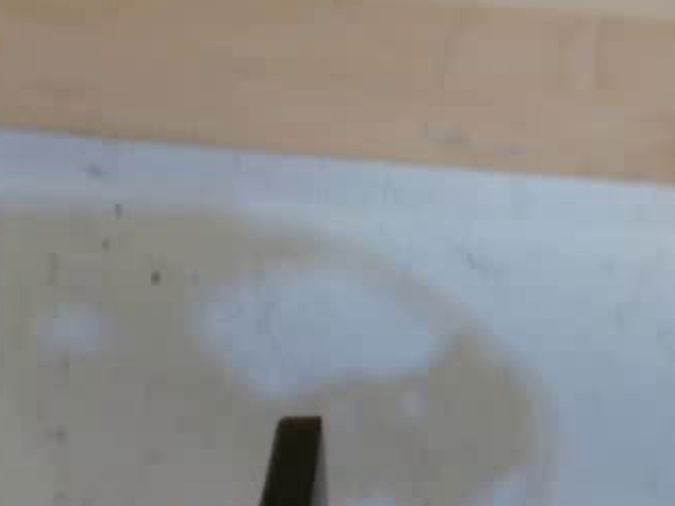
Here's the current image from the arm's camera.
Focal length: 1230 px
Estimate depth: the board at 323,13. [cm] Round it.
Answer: Maybe 35 centimetres.
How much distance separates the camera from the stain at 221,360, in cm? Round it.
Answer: The depth is 37 centimetres.
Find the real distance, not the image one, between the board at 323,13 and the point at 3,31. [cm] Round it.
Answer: I'd say 9 centimetres.
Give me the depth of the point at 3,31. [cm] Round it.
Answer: The point at 3,31 sits about 35 centimetres away.
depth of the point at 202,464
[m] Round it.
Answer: Depth: 0.38 metres.
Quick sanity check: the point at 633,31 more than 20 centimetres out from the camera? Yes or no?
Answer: Yes
